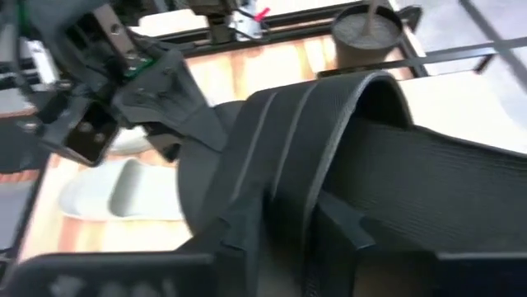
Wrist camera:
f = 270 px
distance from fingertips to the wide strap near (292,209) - 1.6 cm
